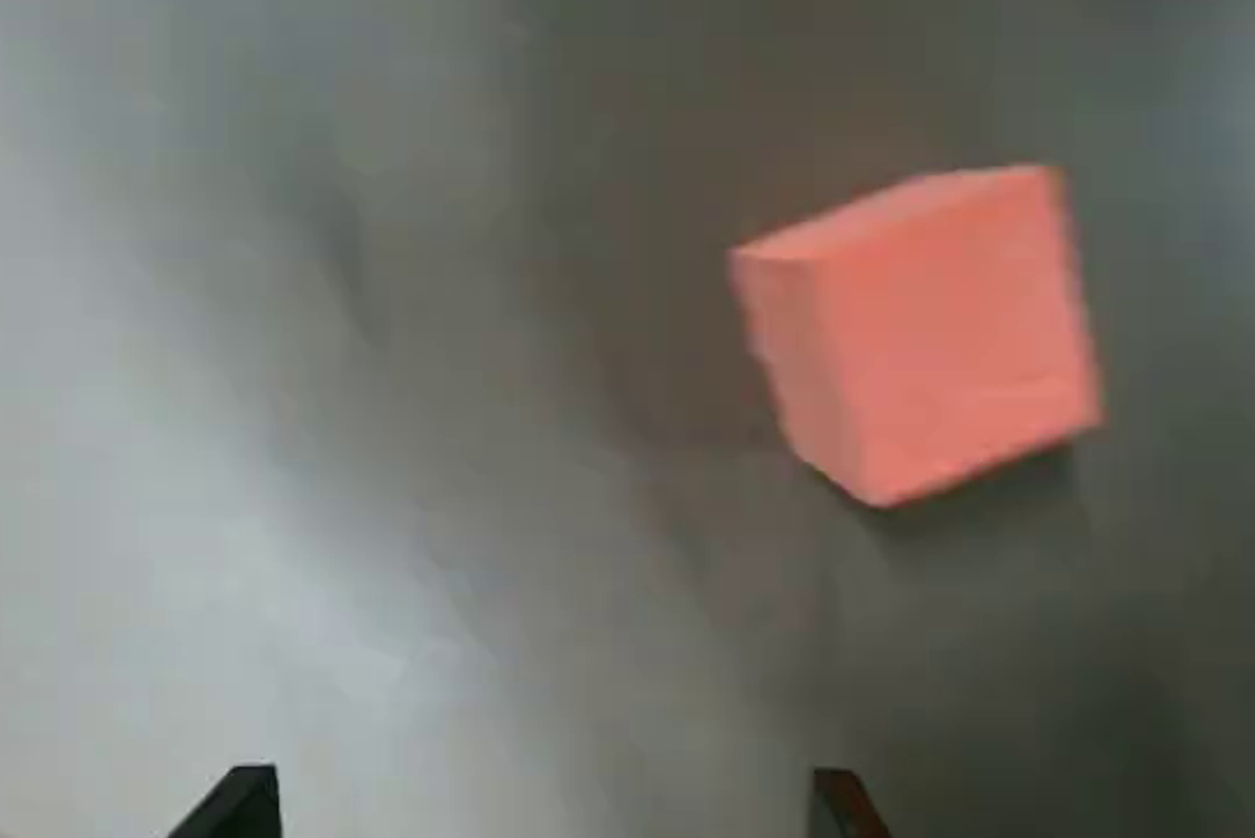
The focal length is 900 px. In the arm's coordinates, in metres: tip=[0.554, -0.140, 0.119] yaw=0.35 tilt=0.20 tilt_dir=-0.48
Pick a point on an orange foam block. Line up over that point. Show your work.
Orange foam block: pixel (912, 317)
Where the gripper would land: (520, 549)
Error right in the picture ≈ 0.089 m
Error up in the picture ≈ 0.073 m
Picture right, in the arm's axes = (cos(yaw), sin(yaw)) = (cos(0.35), sin(0.35)) = (0.939, 0.343)
Picture up, in the arm's axes = (-sin(yaw), cos(yaw)) = (-0.343, 0.939)
Move = error right × picture right + error up × picture up = 0.089 × (0.939, 0.343) + 0.073 × (-0.343, 0.939) = (0.059, 0.099) m
Goal = tip + move = (0.554, -0.140) + (0.059, 0.099) = (0.613, -0.041) m
Distance to move = √(0.059² + 0.099²) = 0.115 m
Already lined up (within 0.02 m)? 0.115 ≥ 0.02, so no
